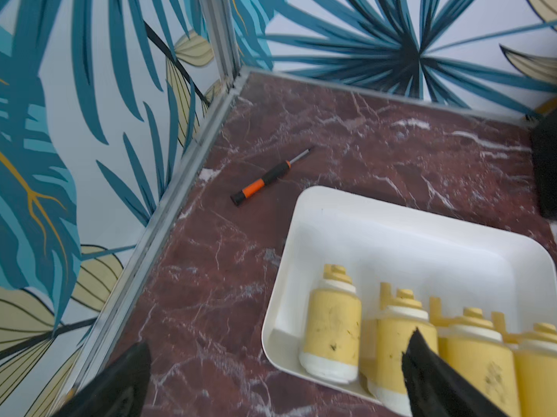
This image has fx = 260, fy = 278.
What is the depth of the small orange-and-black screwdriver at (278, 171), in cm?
38.2
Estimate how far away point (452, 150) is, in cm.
37.8
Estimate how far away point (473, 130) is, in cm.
39.1
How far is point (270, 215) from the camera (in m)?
0.35
